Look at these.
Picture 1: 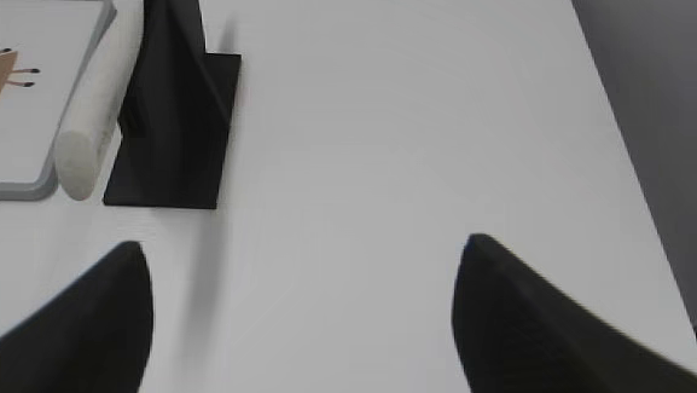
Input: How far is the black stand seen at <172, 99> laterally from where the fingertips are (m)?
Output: 0.083 m to the left.
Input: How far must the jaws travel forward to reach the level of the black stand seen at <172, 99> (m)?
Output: 0.269 m.
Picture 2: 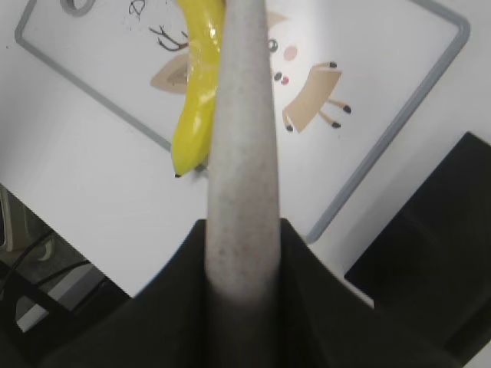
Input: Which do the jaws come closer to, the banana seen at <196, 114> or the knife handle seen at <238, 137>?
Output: The knife handle.
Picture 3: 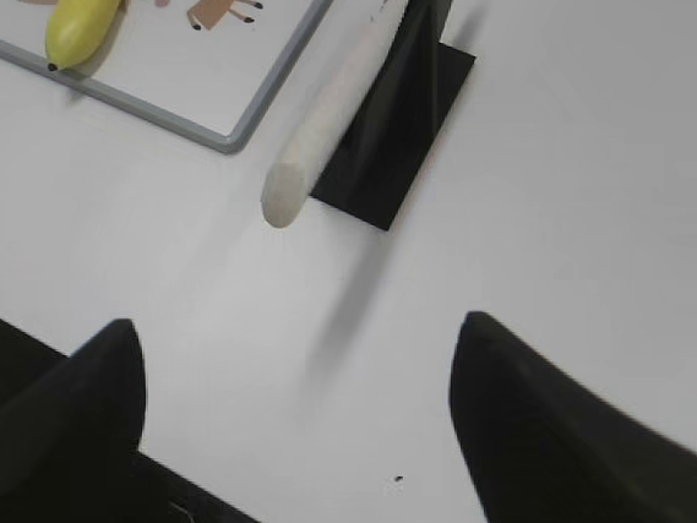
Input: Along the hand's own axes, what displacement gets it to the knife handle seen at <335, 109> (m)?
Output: 0.017 m to the right, then 0.018 m up, then 0.151 m forward.
